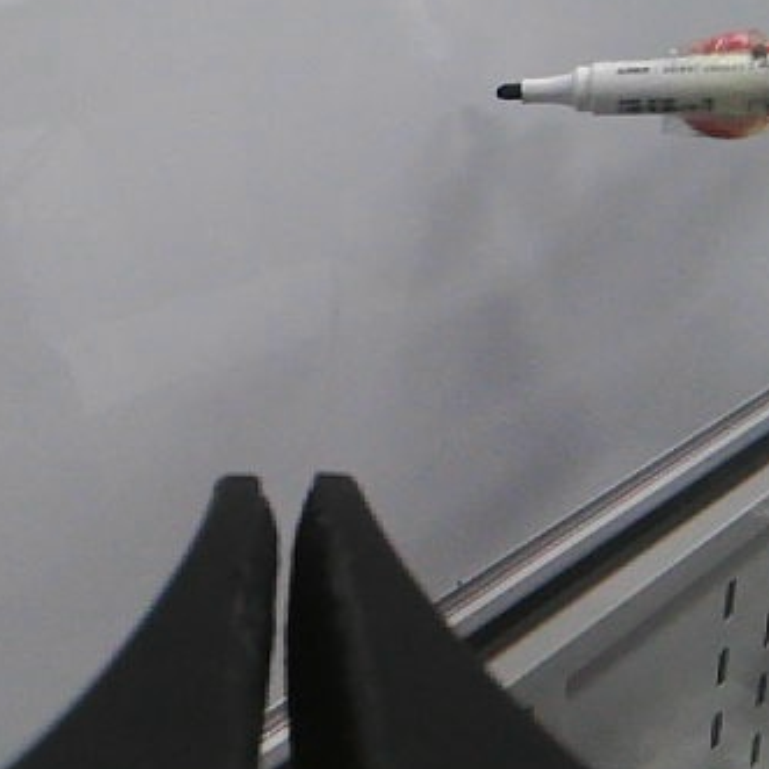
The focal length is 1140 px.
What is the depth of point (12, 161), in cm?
24.8
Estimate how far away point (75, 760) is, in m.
0.067
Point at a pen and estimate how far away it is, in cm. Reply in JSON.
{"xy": [756, 82], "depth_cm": 29.2}
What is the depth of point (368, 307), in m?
0.328
